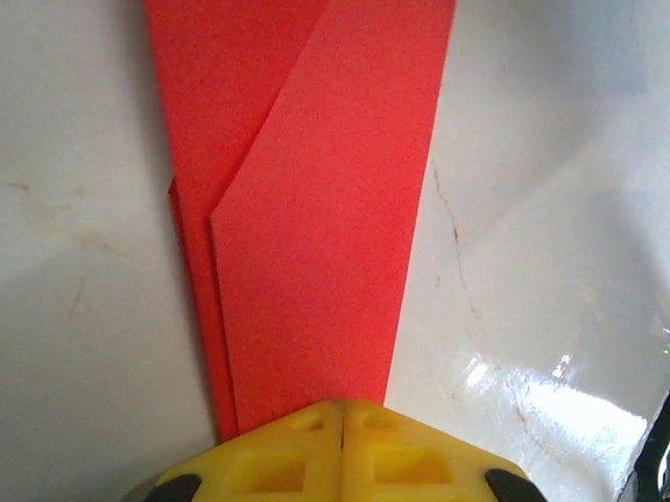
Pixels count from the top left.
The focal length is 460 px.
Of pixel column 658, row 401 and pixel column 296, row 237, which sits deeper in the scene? pixel column 658, row 401
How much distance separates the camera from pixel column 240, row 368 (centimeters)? 7.7
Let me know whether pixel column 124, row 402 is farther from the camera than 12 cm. No
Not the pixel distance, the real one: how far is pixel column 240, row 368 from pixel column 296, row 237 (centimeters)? 2.4
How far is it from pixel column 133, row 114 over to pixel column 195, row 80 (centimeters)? 1.0
